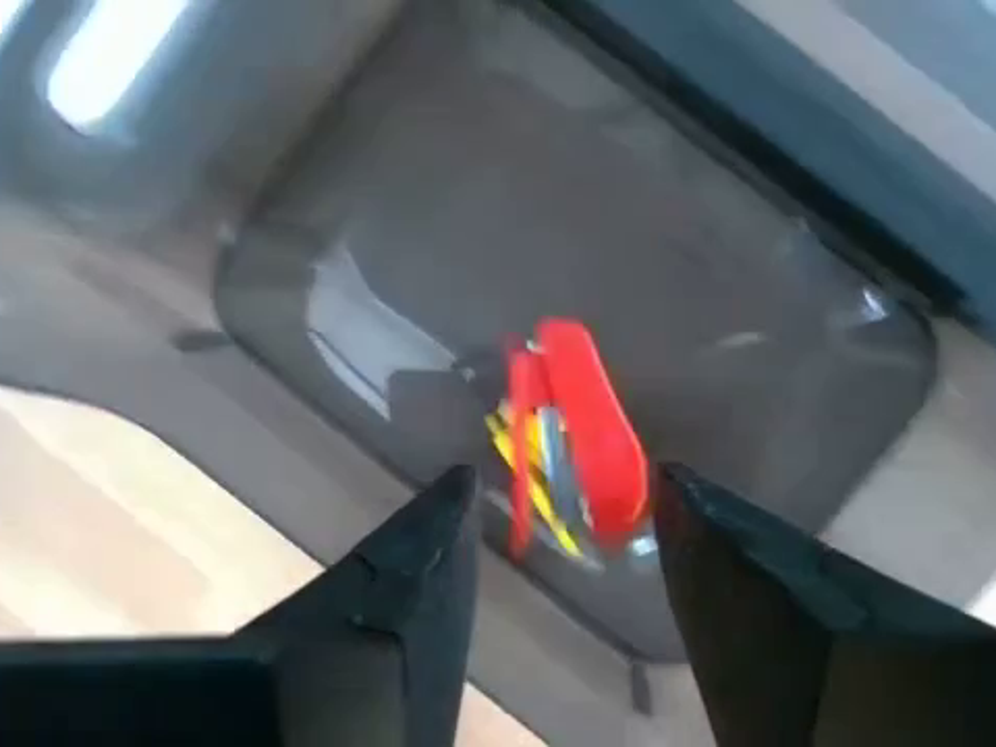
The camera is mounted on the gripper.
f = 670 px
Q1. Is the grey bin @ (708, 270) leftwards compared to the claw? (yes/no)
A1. no

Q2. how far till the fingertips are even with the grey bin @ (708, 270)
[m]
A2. around 0.078 m

